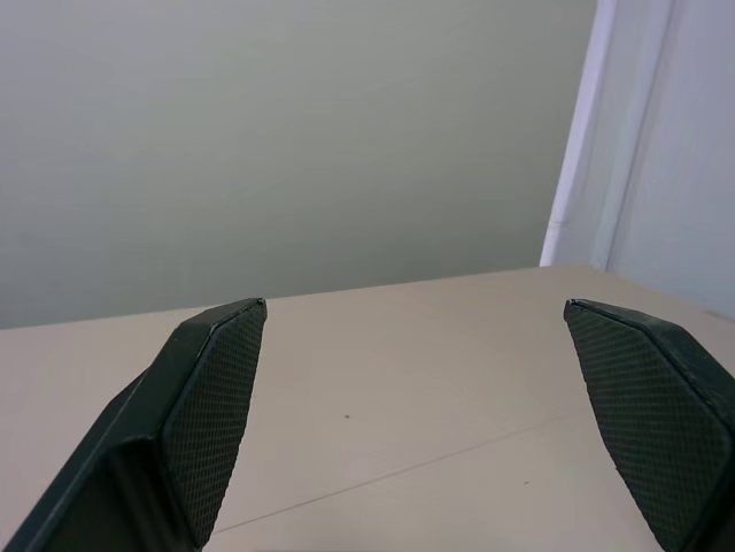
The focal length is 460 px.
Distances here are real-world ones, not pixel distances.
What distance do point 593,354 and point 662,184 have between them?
109.0 cm

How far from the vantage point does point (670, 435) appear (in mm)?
69

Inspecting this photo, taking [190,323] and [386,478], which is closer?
[190,323]

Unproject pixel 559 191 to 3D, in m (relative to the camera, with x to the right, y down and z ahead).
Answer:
(0.475, -0.214, 1.123)

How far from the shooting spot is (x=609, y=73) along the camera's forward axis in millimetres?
993

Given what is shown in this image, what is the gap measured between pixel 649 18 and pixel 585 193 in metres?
0.38

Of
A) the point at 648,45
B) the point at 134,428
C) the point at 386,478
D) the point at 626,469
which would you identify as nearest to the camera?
the point at 134,428

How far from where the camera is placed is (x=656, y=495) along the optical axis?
7.2 centimetres

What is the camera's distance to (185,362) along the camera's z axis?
0.225ft

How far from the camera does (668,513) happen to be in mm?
69

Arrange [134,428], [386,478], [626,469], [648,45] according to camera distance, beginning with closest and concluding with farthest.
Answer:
1. [134,428]
2. [626,469]
3. [386,478]
4. [648,45]

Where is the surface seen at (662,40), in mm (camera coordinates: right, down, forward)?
(596, -481, 911)

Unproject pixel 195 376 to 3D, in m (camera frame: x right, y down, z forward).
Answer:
(-0.026, 0.015, 0.067)

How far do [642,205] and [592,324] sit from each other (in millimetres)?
1116

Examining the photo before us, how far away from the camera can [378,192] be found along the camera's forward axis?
89.6cm

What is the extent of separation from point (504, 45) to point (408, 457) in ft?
2.64

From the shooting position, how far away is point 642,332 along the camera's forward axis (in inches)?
2.98

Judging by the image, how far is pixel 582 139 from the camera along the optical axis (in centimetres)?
106.7

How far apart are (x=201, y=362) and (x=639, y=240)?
119.1cm

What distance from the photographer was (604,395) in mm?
89

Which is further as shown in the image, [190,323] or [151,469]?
[190,323]

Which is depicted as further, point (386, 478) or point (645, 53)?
point (645, 53)
